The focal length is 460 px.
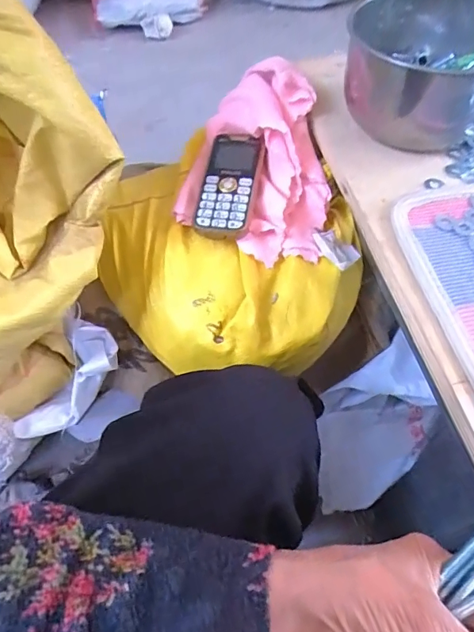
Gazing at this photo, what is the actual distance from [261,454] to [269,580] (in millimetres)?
84

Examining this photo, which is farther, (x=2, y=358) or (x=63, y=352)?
(x=63, y=352)

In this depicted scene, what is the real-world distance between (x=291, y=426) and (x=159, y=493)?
0.101m

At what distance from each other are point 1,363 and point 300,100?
417 mm

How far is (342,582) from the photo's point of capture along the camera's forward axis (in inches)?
9.23

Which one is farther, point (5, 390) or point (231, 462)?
point (5, 390)

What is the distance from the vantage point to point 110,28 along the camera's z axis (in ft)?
5.991

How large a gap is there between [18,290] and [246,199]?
0.239 meters

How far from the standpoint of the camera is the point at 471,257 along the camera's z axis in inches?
14.92

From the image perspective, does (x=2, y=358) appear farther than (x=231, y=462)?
Yes

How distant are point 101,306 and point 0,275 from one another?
0.125m

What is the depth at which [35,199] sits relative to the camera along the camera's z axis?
0.437 meters

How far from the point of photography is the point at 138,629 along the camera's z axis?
0.244 metres

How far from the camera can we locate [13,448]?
0.503m

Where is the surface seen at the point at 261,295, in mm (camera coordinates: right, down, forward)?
(25, -20, 465)

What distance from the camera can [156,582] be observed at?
0.250m

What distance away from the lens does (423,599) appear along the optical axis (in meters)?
0.228

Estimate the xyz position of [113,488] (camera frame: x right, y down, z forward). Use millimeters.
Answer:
(-84, 117, 312)

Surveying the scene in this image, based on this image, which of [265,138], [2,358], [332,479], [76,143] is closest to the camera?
[76,143]

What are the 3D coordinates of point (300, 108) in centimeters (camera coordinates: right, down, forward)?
(7.0, -23.1, 51.0)

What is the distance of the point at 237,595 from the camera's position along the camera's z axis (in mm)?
238

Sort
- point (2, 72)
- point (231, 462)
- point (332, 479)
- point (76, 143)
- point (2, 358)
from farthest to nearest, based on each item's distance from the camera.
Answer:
point (332, 479) > point (2, 358) > point (76, 143) > point (2, 72) > point (231, 462)

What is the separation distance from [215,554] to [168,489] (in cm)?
6.2
